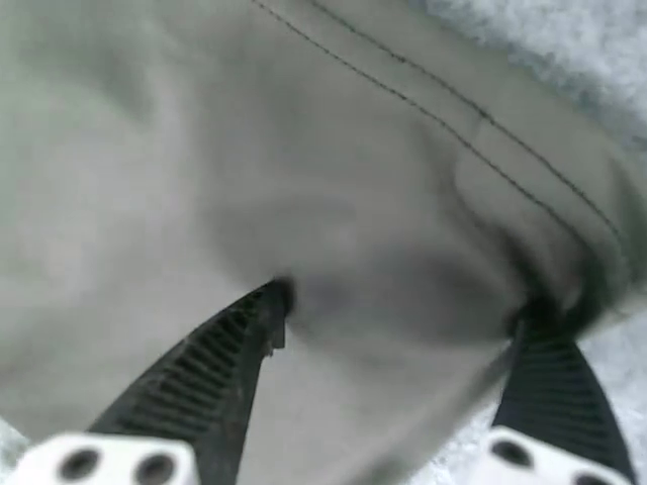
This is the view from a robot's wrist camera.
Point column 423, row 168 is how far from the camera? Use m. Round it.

0.11 metres

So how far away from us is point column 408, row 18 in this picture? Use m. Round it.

0.10 metres

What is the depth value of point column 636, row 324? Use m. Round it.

0.11 metres

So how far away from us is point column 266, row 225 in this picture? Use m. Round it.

0.12 metres

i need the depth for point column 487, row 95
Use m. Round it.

0.10 metres

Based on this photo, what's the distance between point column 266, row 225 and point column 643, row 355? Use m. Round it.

0.10 metres

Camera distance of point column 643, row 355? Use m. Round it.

0.11 metres

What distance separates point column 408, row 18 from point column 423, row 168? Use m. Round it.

0.03 metres

